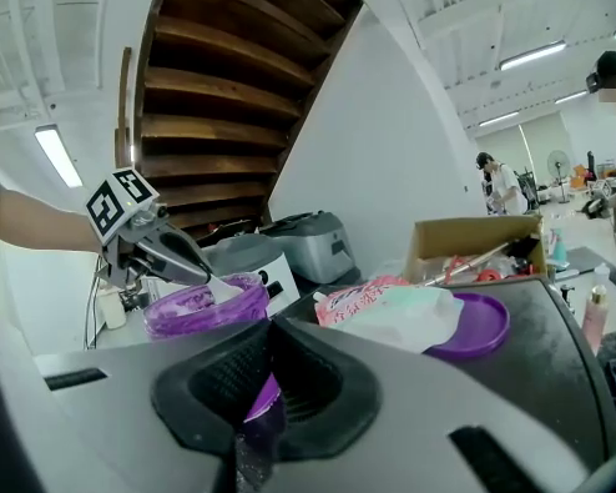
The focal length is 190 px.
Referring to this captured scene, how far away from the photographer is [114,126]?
3.280 feet

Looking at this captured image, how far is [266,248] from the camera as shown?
28.34 inches

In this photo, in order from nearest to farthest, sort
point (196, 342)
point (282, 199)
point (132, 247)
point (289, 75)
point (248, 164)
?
point (196, 342)
point (132, 247)
point (289, 75)
point (248, 164)
point (282, 199)

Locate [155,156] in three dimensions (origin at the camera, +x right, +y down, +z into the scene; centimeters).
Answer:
(-99.0, -58.1, 90.0)

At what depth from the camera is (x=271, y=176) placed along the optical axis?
1.77 metres

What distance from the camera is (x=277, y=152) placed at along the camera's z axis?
63.64 inches

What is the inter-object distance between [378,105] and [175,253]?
144.8 centimetres

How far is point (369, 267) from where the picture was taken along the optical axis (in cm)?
145.9

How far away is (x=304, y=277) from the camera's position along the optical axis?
3.813 ft

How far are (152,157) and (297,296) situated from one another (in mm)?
1242

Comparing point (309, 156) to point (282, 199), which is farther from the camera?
point (282, 199)

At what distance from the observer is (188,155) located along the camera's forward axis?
3.538ft

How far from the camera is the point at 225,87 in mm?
841

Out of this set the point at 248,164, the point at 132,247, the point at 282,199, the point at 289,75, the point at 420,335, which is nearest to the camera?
the point at 132,247

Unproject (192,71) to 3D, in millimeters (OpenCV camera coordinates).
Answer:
(-628, -1000, 680)

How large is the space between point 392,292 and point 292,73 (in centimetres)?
147.2

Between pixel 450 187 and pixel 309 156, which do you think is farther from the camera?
pixel 309 156

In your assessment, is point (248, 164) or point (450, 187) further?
point (248, 164)

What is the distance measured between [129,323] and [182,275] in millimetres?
4547

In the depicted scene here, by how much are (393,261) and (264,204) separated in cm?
140.2

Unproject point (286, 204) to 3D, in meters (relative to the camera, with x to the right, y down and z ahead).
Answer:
(-0.209, -0.415, 1.797)

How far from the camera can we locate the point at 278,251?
79.2 centimetres

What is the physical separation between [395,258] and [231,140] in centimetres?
144.7
